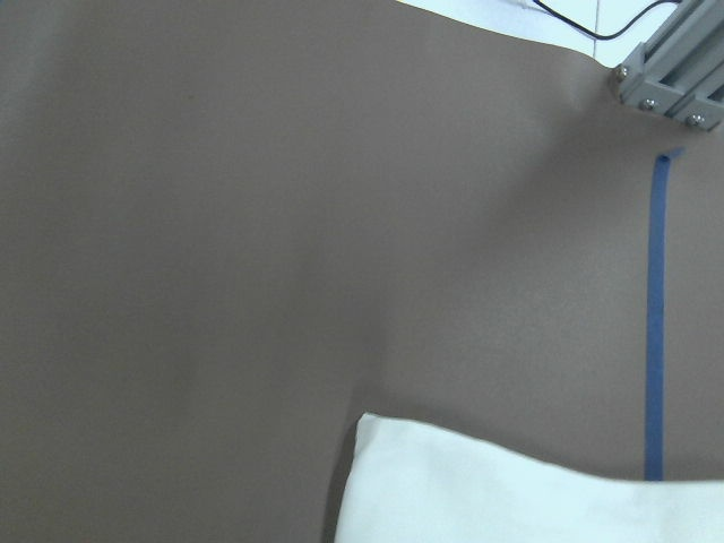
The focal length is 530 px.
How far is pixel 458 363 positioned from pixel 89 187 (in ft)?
0.663

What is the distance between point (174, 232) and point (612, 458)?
0.241m

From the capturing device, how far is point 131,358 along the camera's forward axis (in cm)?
23.6

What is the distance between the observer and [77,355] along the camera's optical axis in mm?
232

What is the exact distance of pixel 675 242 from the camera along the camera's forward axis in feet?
1.009

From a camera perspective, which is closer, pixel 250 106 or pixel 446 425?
pixel 446 425

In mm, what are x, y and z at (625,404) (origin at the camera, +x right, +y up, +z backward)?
(133, -66, -267)

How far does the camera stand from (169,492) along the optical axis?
219 millimetres

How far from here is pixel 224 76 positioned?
0.295m

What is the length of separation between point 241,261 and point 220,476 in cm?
9.9

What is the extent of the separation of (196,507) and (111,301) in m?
0.099

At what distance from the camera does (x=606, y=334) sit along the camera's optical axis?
0.914 ft

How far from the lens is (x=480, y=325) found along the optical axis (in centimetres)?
26.9

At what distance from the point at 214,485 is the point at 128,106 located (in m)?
0.197

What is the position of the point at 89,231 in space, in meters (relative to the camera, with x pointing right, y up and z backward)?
(-0.131, 0.021, -0.252)

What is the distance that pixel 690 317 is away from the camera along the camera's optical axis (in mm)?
292

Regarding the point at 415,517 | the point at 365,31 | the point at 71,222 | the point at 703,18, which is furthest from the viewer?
the point at 365,31

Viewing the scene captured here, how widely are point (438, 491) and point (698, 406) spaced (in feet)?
0.487

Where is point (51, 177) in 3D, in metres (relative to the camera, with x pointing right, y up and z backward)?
(-0.153, 0.048, -0.258)

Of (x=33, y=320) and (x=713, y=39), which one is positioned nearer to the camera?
(x=33, y=320)

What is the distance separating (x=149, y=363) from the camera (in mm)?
236

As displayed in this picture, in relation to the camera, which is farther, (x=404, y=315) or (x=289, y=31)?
(x=289, y=31)

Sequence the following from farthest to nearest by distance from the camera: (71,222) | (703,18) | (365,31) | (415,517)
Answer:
(365,31) > (703,18) > (71,222) > (415,517)
